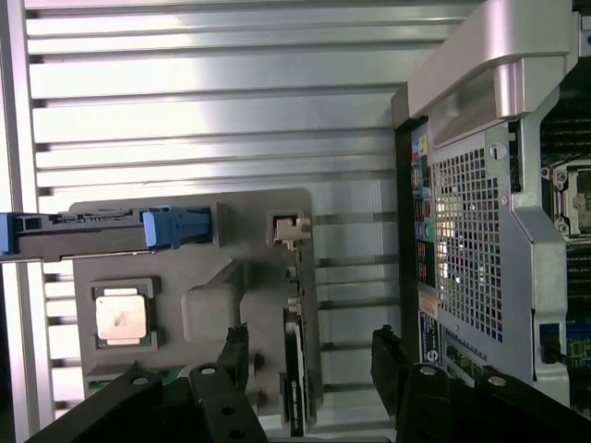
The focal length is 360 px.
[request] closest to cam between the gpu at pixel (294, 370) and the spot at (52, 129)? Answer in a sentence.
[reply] Of the two, the gpu at pixel (294, 370) and the spot at (52, 129), the one nearest the camera is the gpu at pixel (294, 370).
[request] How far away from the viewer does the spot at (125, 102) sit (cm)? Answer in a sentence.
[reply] The spot at (125, 102) has a depth from the camera of 33.3 cm.
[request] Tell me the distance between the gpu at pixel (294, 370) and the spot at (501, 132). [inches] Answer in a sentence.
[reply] The gpu at pixel (294, 370) and the spot at (501, 132) are 7.8 in apart.
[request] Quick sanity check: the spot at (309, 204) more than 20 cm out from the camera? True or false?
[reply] true
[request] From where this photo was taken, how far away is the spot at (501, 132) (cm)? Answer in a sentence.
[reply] From the lens, the spot at (501, 132) is about 18.4 cm away.
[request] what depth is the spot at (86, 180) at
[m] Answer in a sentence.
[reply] The depth of the spot at (86, 180) is 0.335 m.
